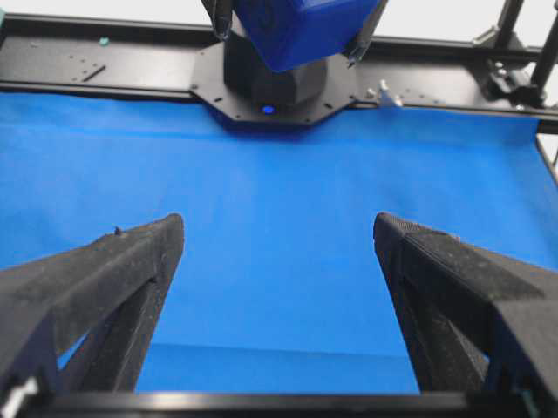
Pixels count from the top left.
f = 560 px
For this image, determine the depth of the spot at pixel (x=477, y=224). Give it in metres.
About 0.553 metres

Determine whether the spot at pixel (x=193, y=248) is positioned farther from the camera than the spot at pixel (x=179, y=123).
No

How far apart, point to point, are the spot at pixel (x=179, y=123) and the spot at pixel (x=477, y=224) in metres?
About 0.342 metres

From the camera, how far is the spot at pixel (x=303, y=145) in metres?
About 0.626 metres

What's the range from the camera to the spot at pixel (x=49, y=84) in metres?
About 0.664 metres

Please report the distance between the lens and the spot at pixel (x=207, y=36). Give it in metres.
About 0.787 metres

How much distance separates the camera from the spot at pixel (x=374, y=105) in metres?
About 0.663 metres

